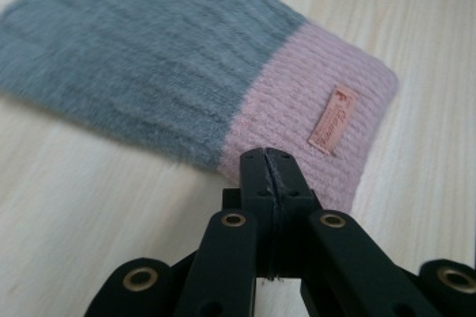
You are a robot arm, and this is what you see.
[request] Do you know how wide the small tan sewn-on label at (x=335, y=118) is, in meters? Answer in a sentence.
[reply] The physical width of the small tan sewn-on label at (x=335, y=118) comes out to 0.012 m.
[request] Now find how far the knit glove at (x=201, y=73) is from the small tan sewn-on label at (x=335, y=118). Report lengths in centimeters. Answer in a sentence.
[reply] The vector from the small tan sewn-on label at (x=335, y=118) to the knit glove at (x=201, y=73) has a length of 6.6 cm.
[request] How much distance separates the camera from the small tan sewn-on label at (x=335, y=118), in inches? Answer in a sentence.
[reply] The camera sees the small tan sewn-on label at (x=335, y=118) at a depth of 5.5 in.
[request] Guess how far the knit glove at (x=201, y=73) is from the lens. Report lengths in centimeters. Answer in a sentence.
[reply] Along the camera's viewing axis, the knit glove at (x=201, y=73) is 13.2 cm out.
